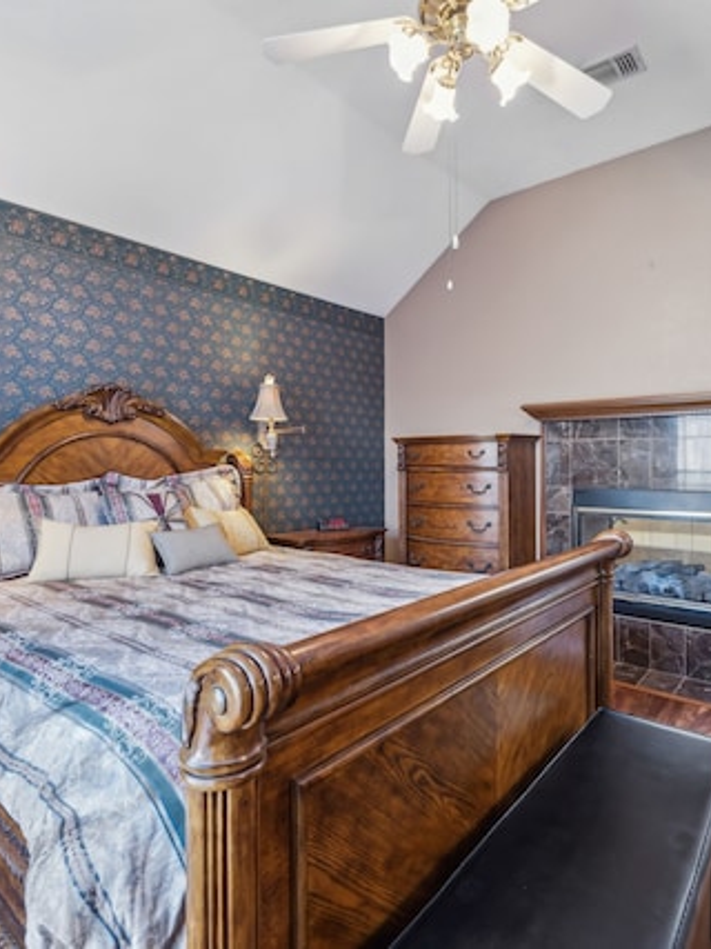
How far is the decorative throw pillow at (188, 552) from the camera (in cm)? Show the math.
Edge pixels: (157, 556), (228, 541)
Real span ≈ 33.9 cm
Span in the image = sqrt((228 - 157)^2 + (556 - 541)^2) = 73 px
Focal length ≈ 570 px
Depth = focal length * real span / span in the image = 570 * 33.9 / 73 = 264.7 cm
